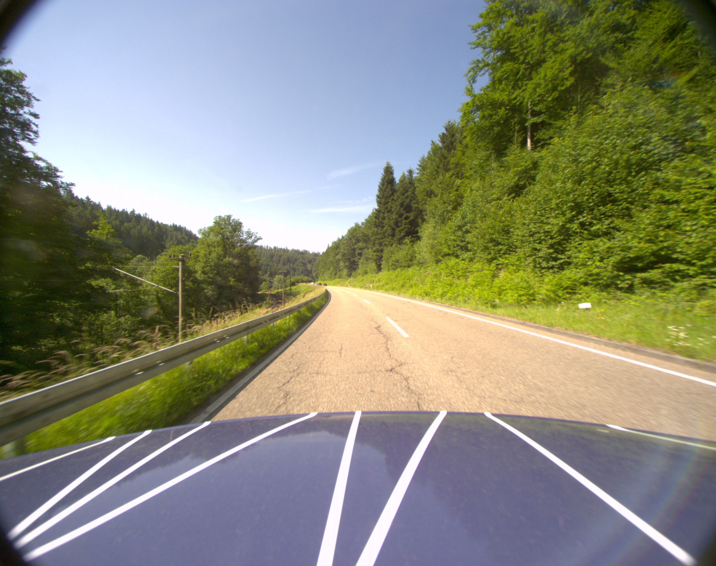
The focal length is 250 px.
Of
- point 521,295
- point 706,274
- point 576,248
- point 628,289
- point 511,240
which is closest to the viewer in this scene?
point 706,274

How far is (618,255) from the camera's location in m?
8.20

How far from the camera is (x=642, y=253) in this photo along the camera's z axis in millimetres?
7358

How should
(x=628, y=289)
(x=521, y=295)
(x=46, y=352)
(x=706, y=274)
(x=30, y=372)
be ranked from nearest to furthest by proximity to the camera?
(x=706, y=274)
(x=628, y=289)
(x=521, y=295)
(x=30, y=372)
(x=46, y=352)

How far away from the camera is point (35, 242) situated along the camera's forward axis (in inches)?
773

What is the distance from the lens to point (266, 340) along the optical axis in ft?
22.2

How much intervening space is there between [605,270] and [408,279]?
17.2m

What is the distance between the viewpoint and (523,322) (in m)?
8.23

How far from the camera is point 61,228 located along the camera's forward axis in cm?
2031

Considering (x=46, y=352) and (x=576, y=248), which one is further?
(x=46, y=352)

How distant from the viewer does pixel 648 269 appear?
8.05 m

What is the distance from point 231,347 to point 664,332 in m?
8.62

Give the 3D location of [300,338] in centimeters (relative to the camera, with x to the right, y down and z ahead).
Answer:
(-190, 169, 805)

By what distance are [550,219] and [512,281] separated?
3.55m

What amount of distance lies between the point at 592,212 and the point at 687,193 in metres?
2.54

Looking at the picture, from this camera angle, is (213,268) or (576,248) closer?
(576,248)

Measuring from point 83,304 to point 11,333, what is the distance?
6.94 meters

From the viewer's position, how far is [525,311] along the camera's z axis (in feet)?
34.6

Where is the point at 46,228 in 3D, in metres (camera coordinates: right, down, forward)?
(-23.82, -4.35, 19.13)

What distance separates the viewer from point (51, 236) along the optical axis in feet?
67.6

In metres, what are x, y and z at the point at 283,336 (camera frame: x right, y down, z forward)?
(-2.49, 1.64, 8.20)

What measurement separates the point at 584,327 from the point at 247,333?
8.64m

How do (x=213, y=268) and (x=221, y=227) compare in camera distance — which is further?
(x=221, y=227)
